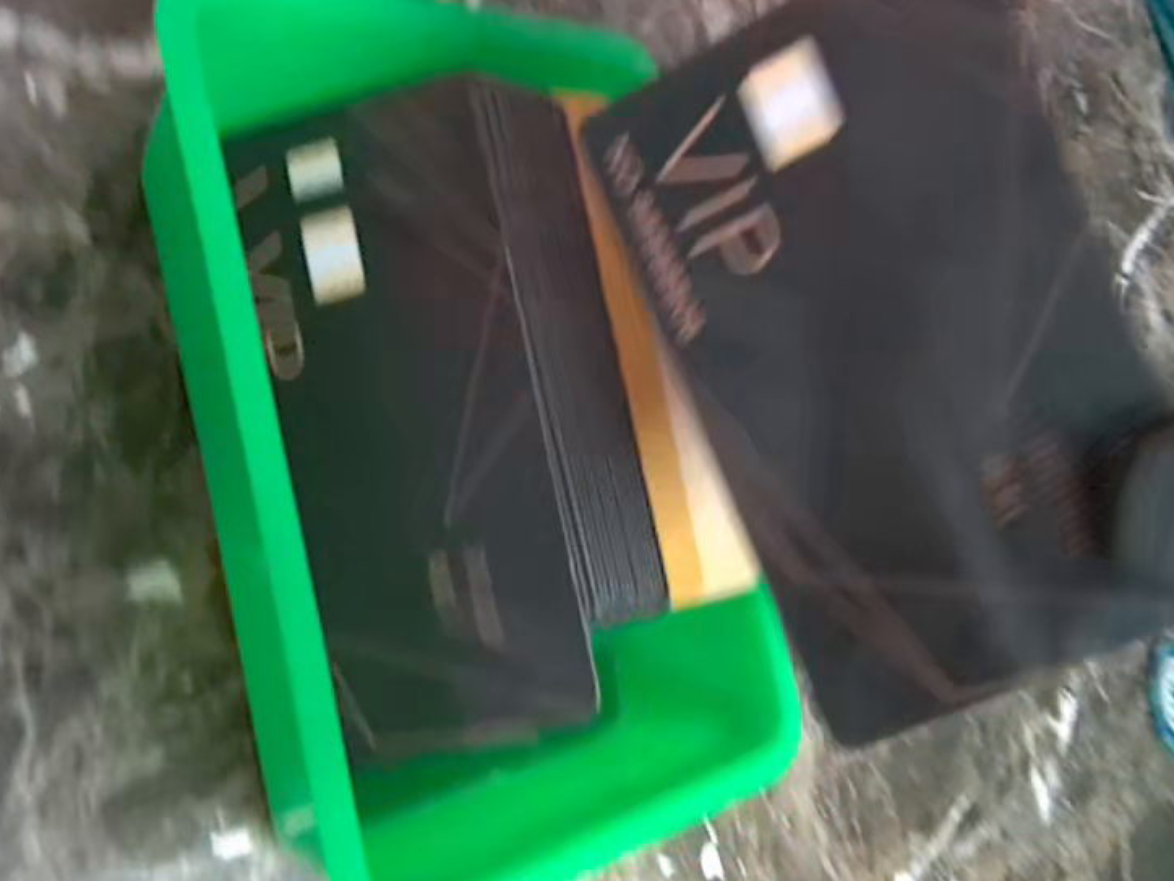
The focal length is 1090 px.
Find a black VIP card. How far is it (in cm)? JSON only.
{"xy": [850, 216], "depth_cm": 13.6}
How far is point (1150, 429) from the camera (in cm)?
13.0
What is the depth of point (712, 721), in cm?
21.0
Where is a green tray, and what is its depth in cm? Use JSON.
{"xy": [310, 34], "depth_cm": 16.4}
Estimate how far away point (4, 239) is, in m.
0.165
